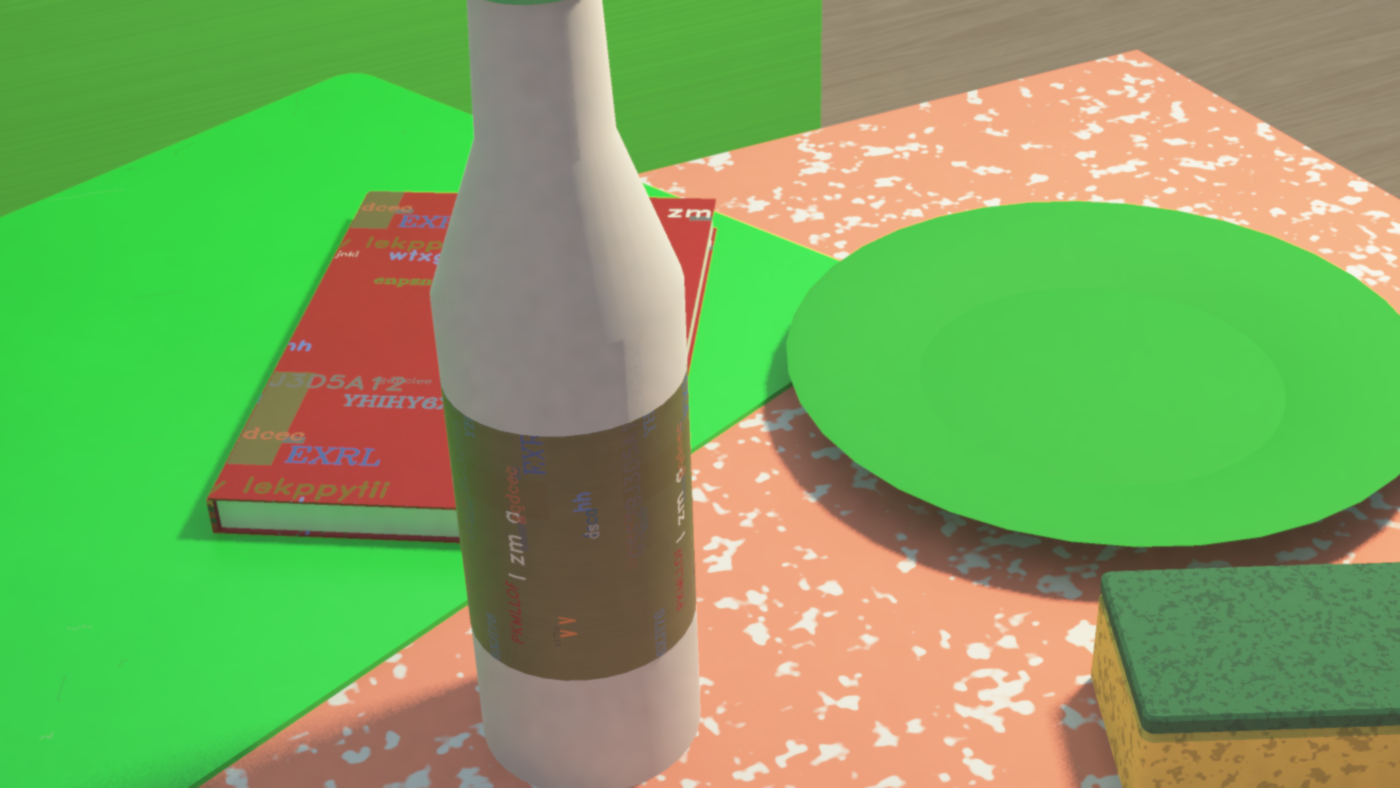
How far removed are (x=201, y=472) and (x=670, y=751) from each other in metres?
0.207

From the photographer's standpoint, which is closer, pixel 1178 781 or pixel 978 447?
pixel 1178 781

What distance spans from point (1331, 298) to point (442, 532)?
0.321 meters

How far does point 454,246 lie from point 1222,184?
438 millimetres

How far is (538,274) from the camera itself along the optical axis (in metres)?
0.423

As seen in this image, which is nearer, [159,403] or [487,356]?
[487,356]

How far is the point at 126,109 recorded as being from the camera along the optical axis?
1020mm

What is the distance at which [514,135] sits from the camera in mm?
414

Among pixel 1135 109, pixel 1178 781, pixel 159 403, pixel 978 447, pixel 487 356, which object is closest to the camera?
pixel 487 356

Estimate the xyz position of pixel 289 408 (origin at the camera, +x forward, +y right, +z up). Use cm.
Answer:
(63.1, -13.5, -0.5)

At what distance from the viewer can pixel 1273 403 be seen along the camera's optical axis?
24.98 inches

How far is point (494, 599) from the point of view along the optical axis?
476 millimetres

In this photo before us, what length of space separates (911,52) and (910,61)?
0.095 ft

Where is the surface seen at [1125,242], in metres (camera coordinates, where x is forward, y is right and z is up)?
(0.712, 0.158, 0.056)

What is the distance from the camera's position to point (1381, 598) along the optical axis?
503 millimetres

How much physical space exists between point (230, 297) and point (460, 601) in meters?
0.210

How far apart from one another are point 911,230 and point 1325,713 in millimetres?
294

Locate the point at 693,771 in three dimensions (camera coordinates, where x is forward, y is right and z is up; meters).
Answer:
(0.510, -0.002, -0.101)

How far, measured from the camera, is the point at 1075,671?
53.8cm

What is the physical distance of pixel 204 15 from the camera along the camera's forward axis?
39.93 inches

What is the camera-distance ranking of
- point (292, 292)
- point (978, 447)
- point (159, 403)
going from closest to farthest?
point (978, 447)
point (159, 403)
point (292, 292)

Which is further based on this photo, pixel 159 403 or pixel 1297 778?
pixel 159 403

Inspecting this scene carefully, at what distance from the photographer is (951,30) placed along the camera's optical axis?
258.5 cm
